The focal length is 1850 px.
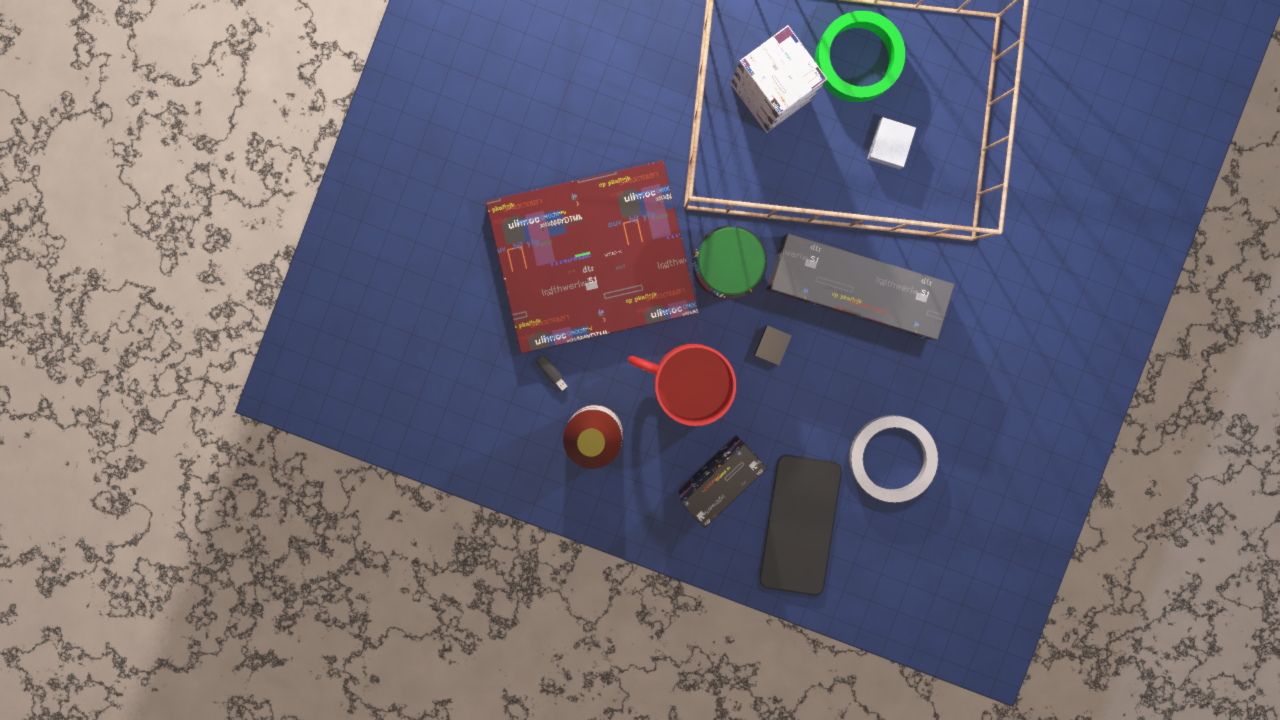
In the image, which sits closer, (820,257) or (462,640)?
(820,257)

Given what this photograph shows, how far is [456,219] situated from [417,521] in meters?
0.750

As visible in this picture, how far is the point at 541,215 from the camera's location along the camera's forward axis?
218.7 centimetres

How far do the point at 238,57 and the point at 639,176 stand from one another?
0.902 m

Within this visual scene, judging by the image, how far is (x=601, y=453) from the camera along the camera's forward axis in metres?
2.057

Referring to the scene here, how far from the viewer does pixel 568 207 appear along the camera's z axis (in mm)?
2187

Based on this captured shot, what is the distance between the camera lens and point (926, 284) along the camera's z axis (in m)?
2.132

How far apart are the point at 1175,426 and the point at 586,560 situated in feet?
3.016

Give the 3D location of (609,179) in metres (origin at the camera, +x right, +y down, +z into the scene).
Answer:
(-0.036, -0.213, 2.186)

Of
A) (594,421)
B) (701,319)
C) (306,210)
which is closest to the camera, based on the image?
(594,421)

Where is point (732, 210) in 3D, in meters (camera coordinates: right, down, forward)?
(0.110, -0.178, 2.205)

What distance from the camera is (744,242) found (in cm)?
209.3

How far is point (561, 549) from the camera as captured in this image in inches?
111.20

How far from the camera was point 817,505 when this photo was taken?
220.8cm

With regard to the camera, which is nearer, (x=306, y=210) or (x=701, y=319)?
(x=701, y=319)

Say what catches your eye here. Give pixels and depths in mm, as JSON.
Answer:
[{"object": "bottle", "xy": [593, 437], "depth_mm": 2029}]

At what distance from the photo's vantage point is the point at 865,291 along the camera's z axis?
6.996ft

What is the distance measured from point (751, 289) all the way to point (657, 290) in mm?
131
